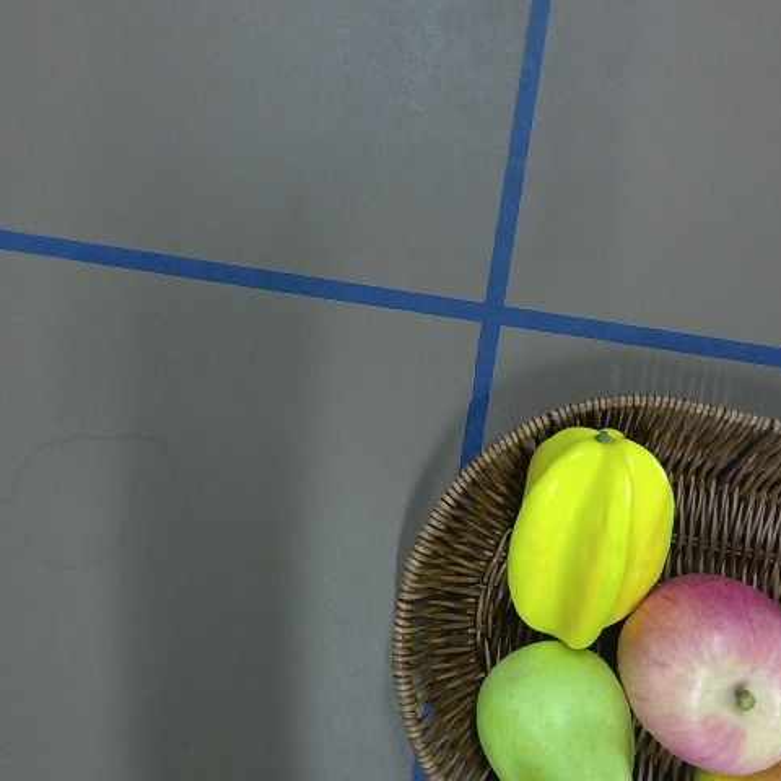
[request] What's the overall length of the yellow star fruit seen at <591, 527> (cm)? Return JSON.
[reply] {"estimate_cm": 10.0}
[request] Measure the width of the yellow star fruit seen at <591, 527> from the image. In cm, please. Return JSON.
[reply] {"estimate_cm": 7.1}
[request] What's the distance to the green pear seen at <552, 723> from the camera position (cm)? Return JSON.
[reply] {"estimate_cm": 32.8}
